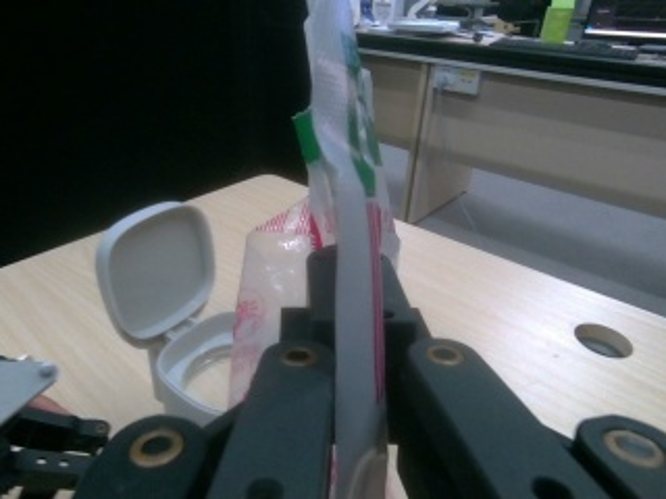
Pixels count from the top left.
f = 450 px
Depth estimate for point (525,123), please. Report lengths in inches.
60.4 in
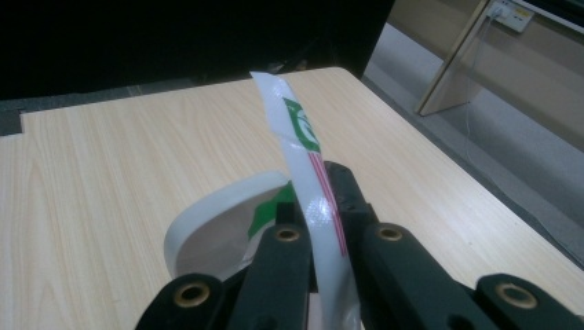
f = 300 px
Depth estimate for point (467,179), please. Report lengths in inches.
18.0 in
